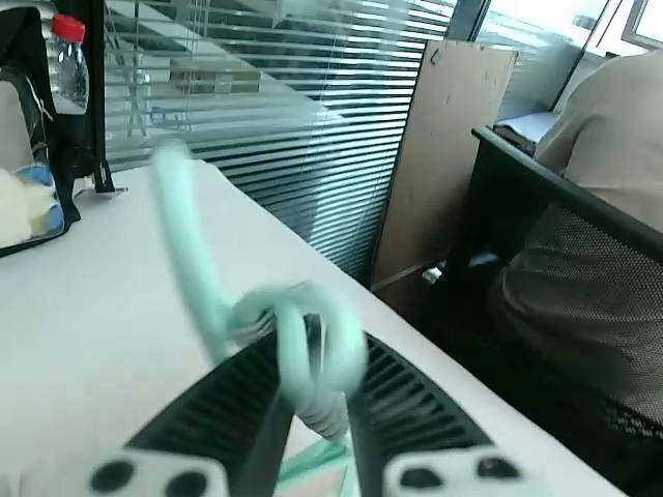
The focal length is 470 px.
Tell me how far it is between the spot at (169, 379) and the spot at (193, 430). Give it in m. 0.392
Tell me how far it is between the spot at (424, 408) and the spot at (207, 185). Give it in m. 0.674
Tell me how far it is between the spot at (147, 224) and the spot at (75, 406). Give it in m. 0.274
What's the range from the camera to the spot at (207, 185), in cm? 72.8
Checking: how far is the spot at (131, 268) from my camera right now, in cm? 54.7
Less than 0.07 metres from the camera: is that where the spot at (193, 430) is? no
